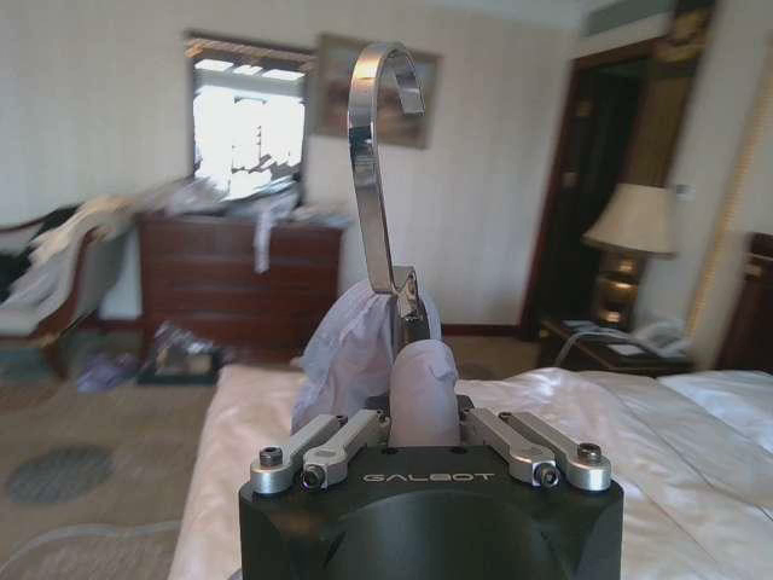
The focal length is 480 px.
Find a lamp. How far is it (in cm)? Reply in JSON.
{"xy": [632, 228], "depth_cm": 231.8}
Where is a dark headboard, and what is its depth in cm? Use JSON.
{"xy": [750, 332], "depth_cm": 200.1}
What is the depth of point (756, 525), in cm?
102.5
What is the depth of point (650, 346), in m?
2.213
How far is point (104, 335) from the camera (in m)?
3.148
